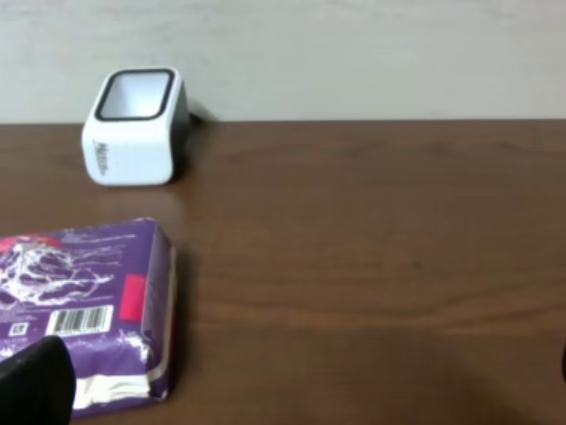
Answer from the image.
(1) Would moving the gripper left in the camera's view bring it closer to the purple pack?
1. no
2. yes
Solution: 2
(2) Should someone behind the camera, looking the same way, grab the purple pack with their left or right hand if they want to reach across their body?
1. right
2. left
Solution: 1
